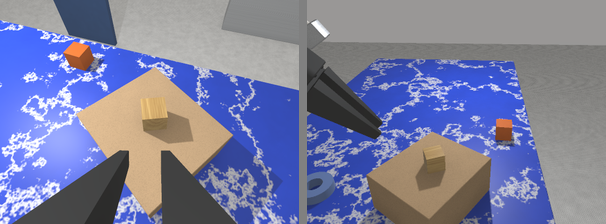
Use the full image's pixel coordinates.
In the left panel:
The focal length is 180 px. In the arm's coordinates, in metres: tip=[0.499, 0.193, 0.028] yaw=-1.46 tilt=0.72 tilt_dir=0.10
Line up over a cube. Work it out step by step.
Cube: at (154, 114)
Going straight down, the gripper lands at: (148, 180)
Offset right in the image: about 0.006 m
Offset up in the image: about 0.072 m
Image right, in the arm's axes = (cos(yaw), sin(yaw)) = (cos(-1.46), sin(-1.46)) = (0.111, -0.994)
Image up, in the arm's axes = (-sin(yaw), cos(yaw)) = (0.994, 0.111)
Move = offset right * image right + offset up * image up = 0.006 * (0.111, -0.994) + 0.072 * (0.994, 0.111) = (0.072, 0.002) m
Target = tip + move = (0.499, 0.193) + (0.072, 0.002) = (0.571, 0.195) m
Length of the move = sqrt(0.072^2 + 0.002^2) = 0.072 m
Lined up before the move (within 0.02 m)? 0.072 >= 0.02, so no
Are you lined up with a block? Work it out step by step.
Block: at (79, 56)
Going straight down, the gripper lands at: (148, 180)
Offset right in the image: about -0.154 m
Offset up in the image: about 0.256 m
Image right, in the arm's axes = (cos(yaw), sin(yaw)) = (cos(-1.46), sin(-1.46)) = (0.111, -0.994)
Image up, in the arm's axes = (-sin(yaw), cos(yaw)) = (0.994, 0.111)
Move = offset right * image right + offset up * image up = -0.154 * (0.111, -0.994) + 0.256 * (0.994, 0.111) = (0.237, 0.181) m
Target = tip + move = (0.499, 0.193) + (0.237, 0.181) = (0.736, 0.374) m
Length of the move = sqrt(0.237^2 + 0.181^2) = 0.298 m
Lined up (within 0.02 m)? 0.298 >= 0.02, so no
